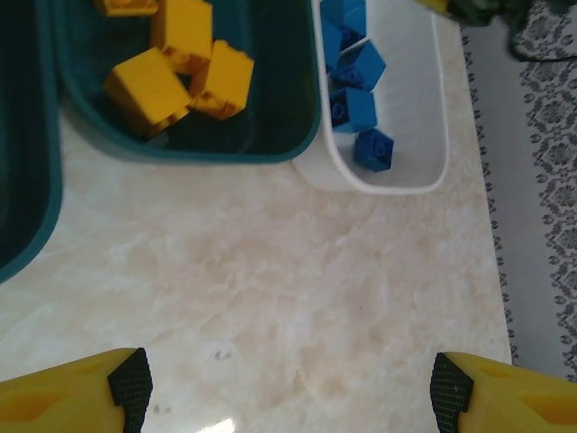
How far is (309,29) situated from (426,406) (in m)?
0.393

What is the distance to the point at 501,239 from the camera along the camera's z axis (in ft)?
2.047

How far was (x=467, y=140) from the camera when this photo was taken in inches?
21.13

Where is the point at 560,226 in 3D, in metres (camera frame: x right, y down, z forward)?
(0.389, 0.014, 0.558)

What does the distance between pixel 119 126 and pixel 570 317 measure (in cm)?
63.4

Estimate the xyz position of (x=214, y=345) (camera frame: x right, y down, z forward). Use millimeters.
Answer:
(-53, 93, 283)

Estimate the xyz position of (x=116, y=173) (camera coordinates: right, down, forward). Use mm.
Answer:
(-111, -27, 255)

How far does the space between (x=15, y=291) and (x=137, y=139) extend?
0.115 meters

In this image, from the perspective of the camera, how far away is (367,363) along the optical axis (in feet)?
1.231

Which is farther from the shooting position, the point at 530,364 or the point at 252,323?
the point at 530,364

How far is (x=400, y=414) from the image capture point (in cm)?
39.6

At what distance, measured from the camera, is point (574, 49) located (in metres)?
0.525

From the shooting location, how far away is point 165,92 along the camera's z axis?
0.244m

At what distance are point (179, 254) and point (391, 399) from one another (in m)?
0.265

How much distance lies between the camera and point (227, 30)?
312mm

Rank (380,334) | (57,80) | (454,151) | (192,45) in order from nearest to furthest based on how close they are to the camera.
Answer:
(57,80), (192,45), (380,334), (454,151)

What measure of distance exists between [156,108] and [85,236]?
0.089 m

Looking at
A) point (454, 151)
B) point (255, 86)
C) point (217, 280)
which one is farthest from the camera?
point (454, 151)

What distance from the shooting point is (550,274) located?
0.575 meters

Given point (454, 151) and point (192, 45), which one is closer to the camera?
point (192, 45)

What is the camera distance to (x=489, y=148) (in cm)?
62.5

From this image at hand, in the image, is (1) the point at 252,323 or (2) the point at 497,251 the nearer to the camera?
(1) the point at 252,323

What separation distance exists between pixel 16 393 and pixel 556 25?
27.13 inches
